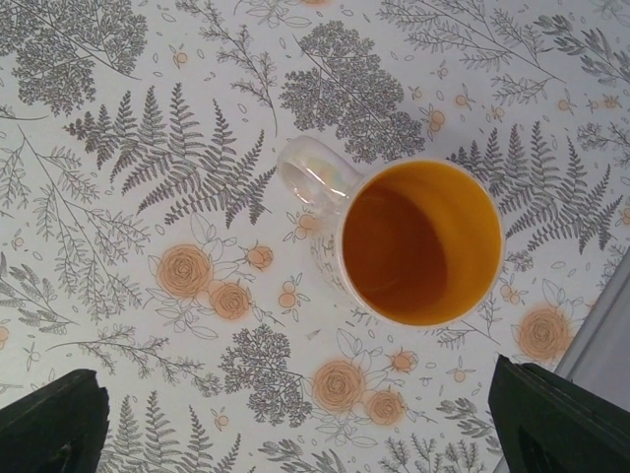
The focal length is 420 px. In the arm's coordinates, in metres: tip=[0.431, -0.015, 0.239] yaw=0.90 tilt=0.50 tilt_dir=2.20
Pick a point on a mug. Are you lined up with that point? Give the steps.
Mug: at (406, 236)
Spot straight below the gripper: (267, 297)
Error right in the image ≈ 0.103 m
Error up in the image ≈ 0.044 m
Image right, in the arm's axes = (cos(yaw), sin(yaw)) = (cos(0.90), sin(0.90)) = (0.622, 0.783)
Image up, in the arm's axes = (-sin(yaw), cos(yaw)) = (-0.783, 0.622)
Move = error right × image right + error up × image up = 0.103 × (0.622, 0.783) + 0.044 × (-0.783, 0.622) = (0.030, 0.108) m
New position = tip + move = (0.431, -0.015) + (0.030, 0.108) = (0.461, 0.093) m
Distance to move = √(0.030² + 0.108²) = 0.112 m
Lined up (within 0.02 m)? 0.112 ≥ 0.02, so no
